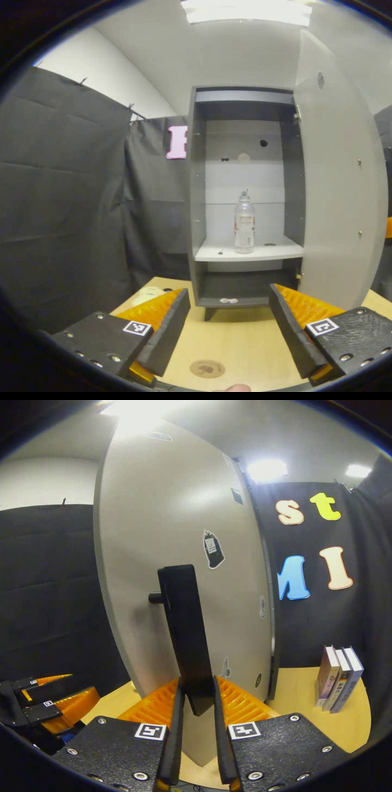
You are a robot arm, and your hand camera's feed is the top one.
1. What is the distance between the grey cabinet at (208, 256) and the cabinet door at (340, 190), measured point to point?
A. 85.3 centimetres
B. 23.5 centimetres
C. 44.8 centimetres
C.
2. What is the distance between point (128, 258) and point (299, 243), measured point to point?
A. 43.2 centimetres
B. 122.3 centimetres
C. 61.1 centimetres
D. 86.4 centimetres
B.
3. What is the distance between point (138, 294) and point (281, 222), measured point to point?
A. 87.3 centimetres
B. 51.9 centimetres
A.
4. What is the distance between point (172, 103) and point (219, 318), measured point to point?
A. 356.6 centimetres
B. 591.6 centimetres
A.
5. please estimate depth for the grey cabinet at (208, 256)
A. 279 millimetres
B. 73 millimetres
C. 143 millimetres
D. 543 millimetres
D.
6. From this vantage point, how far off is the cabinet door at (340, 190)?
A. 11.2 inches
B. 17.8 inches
A.
